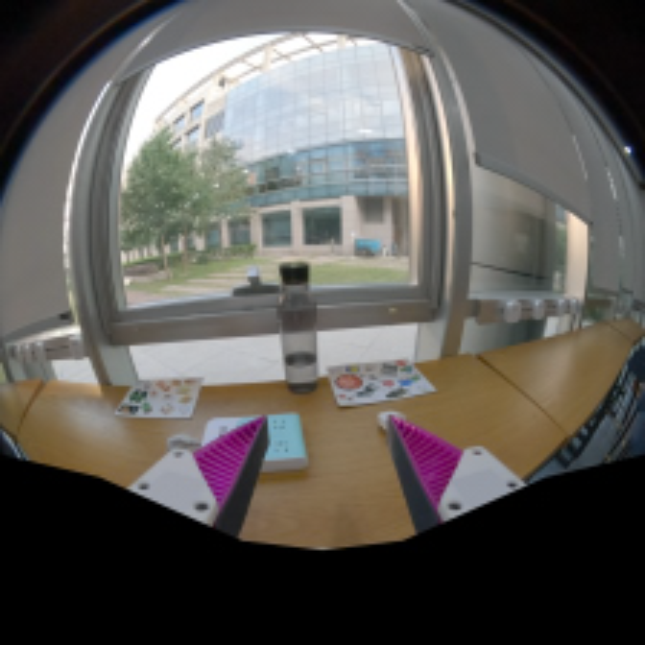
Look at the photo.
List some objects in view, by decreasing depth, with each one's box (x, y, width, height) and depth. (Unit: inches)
1. small white object: [501, 299, 20, 23], 25.1 in
2. sticker sheet: [328, 360, 107, 46], 20.5 in
3. sticker sheet: [115, 377, 87, 41], 18.5 in
4. clear water bottle: [279, 262, 38, 132], 17.4 in
5. white and blue power strip: [202, 412, 106, 60], 12.8 in
6. small white object: [130, 449, 89, 78], 2.7 in
7. small white object: [438, 446, 86, 75], 2.7 in

